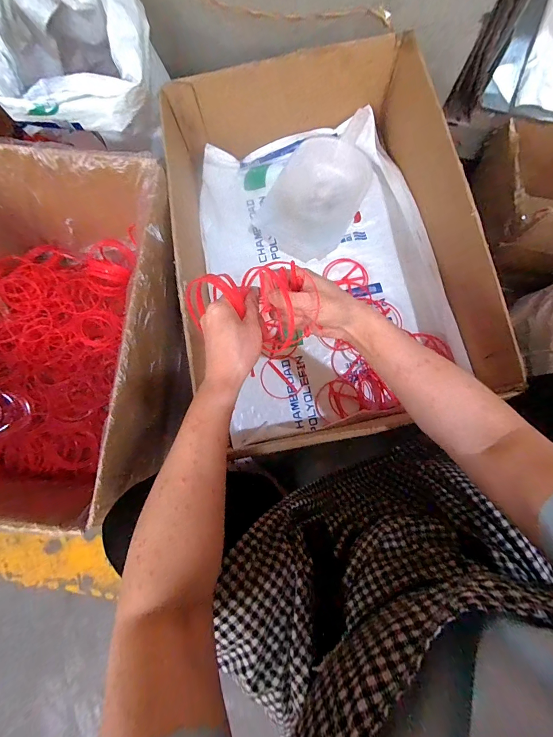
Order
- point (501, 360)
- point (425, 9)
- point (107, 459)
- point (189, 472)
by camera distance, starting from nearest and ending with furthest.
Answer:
point (189, 472) < point (107, 459) < point (501, 360) < point (425, 9)

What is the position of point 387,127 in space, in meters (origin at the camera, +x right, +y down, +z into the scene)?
(0.213, -0.463, 0.641)

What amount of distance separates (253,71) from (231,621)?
31.79 inches

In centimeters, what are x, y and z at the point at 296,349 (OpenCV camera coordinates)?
(3.8, -3.7, 64.3)

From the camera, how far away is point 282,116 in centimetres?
66.8

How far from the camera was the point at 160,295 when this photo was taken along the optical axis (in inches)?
20.02

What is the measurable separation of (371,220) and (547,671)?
2.210 ft

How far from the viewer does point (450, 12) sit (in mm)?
552

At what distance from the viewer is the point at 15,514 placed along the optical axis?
56.7cm

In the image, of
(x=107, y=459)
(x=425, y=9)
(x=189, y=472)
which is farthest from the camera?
(x=425, y=9)

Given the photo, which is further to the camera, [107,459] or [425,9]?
[425,9]

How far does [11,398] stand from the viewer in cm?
58.3

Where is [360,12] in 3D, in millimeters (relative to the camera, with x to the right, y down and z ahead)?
(147, -623, 583)

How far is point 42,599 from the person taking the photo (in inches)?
23.89

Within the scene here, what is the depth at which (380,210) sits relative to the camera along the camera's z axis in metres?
0.675

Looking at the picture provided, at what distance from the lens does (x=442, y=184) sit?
0.546 meters

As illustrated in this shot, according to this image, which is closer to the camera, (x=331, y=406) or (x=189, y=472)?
(x=189, y=472)

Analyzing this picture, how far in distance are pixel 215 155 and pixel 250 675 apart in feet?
2.620

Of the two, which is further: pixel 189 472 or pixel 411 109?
pixel 411 109

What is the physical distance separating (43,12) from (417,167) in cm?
65.8

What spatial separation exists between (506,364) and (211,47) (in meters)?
0.784

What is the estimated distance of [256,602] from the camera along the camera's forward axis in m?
0.338

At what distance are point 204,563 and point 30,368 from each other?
21.25 inches
